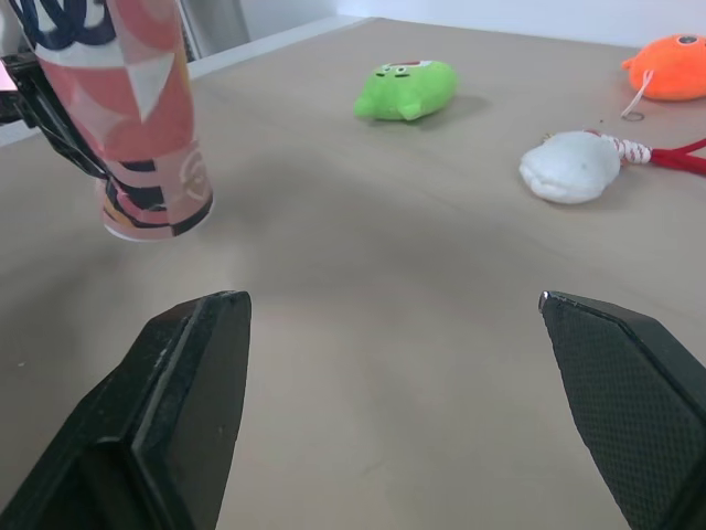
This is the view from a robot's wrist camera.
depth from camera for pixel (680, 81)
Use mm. 364 mm.
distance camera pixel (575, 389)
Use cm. 8.7 cm.
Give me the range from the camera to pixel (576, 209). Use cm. 29.0 cm.
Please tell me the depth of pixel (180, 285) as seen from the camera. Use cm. 29.1 cm.
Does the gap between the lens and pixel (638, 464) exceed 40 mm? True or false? True.
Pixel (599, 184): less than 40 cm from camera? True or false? True.
